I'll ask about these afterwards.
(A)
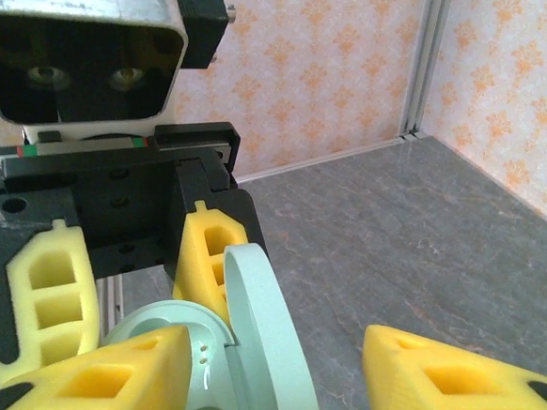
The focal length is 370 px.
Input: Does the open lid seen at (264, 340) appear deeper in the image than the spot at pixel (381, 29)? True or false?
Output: False
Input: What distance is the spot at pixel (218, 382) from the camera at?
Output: 0.104m
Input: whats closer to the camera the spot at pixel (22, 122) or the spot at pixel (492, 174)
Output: The spot at pixel (22, 122)
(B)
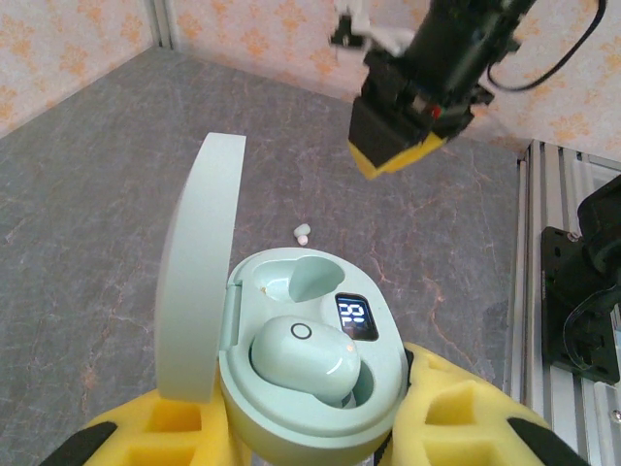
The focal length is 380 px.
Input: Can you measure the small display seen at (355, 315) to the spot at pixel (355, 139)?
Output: 0.244m
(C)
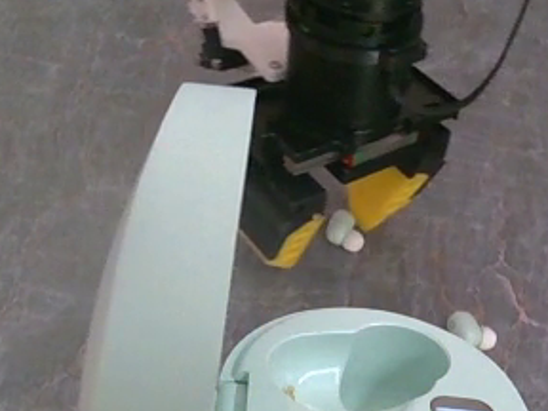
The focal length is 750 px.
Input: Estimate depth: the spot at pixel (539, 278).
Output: 0.417m
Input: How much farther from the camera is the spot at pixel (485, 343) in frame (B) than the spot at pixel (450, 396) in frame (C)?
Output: 0.305m
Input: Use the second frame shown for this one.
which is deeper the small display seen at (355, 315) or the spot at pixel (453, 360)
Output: The spot at pixel (453, 360)
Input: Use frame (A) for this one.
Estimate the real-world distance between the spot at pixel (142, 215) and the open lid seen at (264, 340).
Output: 0.088m
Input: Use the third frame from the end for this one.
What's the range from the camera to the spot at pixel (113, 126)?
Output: 0.137m
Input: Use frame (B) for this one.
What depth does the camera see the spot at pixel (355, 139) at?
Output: 0.310m
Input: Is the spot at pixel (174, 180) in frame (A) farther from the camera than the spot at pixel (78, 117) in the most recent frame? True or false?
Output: False
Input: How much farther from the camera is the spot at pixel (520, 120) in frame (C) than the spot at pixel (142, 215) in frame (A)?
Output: 0.365m
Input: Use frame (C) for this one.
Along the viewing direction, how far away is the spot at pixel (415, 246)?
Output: 0.433m
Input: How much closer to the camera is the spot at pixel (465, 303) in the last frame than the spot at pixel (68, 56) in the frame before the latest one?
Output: 0.201m
